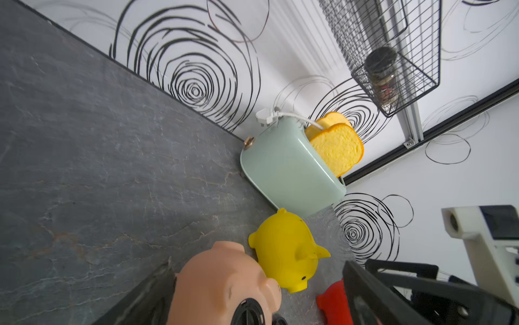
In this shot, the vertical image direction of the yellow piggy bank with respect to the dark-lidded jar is down.
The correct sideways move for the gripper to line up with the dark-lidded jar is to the right.
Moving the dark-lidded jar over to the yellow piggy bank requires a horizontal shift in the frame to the left.
